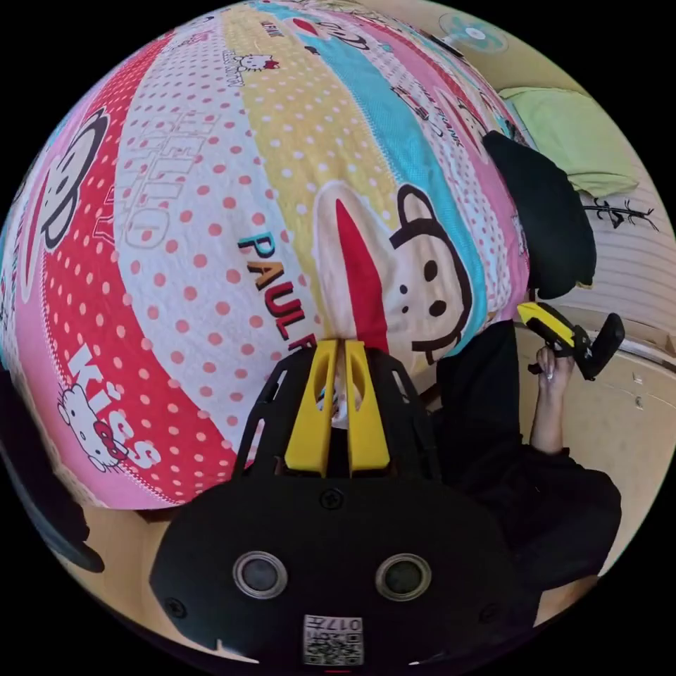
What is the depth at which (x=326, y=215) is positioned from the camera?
0.406 ft

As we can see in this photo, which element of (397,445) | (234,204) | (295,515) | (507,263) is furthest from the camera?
(507,263)

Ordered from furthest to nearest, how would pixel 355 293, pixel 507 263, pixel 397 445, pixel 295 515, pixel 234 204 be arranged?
pixel 507 263 > pixel 355 293 > pixel 234 204 > pixel 397 445 > pixel 295 515

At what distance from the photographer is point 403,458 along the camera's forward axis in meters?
0.06

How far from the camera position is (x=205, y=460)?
12.5 cm

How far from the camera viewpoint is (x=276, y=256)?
0.376ft

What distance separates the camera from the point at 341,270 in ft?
0.45

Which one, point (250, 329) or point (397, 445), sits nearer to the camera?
point (397, 445)

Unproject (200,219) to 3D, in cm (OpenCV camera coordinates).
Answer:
(-8.7, -7.7, 8.8)

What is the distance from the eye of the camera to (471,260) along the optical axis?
20.5cm

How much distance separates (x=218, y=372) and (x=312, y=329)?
0.07 m

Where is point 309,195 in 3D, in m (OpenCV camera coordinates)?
(-0.024, -0.107, 0.117)

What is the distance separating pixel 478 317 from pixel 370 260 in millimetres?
190

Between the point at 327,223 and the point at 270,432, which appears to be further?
the point at 327,223

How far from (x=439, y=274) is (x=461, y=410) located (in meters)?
0.36

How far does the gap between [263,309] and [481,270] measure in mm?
266

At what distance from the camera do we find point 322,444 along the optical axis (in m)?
0.07

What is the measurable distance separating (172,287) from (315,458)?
0.398 feet

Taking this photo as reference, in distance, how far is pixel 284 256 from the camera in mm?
117

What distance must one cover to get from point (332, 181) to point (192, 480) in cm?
28.3

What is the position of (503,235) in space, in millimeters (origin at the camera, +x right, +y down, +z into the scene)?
(271, -184, 238)

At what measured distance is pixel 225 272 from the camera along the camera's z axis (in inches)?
4.02
